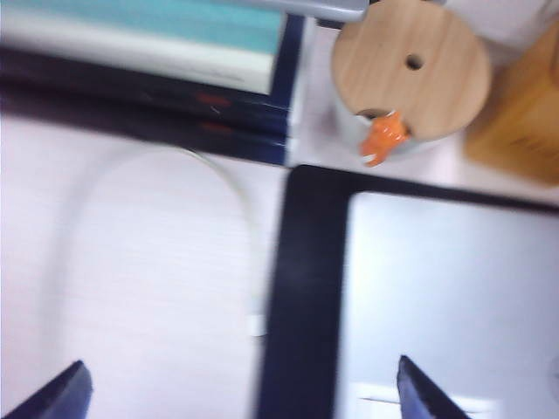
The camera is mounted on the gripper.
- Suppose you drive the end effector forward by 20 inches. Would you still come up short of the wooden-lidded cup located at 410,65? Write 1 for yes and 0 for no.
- 0
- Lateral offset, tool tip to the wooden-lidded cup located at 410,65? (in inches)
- Right by 3.5 inches
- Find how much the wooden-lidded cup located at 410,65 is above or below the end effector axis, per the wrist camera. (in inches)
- Up by 1.0 inches
